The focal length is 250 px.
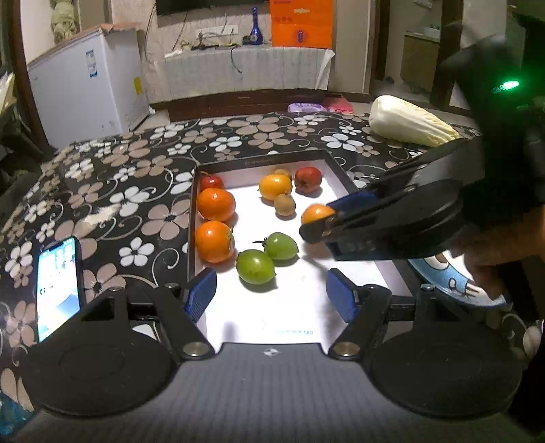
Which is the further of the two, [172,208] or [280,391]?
[172,208]

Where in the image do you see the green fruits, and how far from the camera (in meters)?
(254,265), 0.211 meters

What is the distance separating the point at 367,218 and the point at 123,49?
2.010m

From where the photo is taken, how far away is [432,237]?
0.098 metres

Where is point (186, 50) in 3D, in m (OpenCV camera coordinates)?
(-0.673, -1.287, 1.623)

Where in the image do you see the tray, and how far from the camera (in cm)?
(343, 177), 29.0 cm

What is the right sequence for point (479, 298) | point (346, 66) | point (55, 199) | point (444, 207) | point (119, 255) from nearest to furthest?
point (444, 207)
point (479, 298)
point (119, 255)
point (55, 199)
point (346, 66)

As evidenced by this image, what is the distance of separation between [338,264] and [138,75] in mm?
2139

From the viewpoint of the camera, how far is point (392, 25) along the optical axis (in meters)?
2.383

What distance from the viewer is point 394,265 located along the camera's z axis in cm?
20.3

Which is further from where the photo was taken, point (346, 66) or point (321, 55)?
point (346, 66)

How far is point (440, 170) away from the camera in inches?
5.18

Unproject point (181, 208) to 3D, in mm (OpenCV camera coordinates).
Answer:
(-116, -7, 310)

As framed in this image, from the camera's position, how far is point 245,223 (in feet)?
0.932

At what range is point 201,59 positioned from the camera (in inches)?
56.23

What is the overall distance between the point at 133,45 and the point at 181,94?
648mm

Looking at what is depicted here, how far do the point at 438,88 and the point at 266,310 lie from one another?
9.911 feet

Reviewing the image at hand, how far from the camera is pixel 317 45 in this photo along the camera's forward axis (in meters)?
1.420

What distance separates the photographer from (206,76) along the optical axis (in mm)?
1524
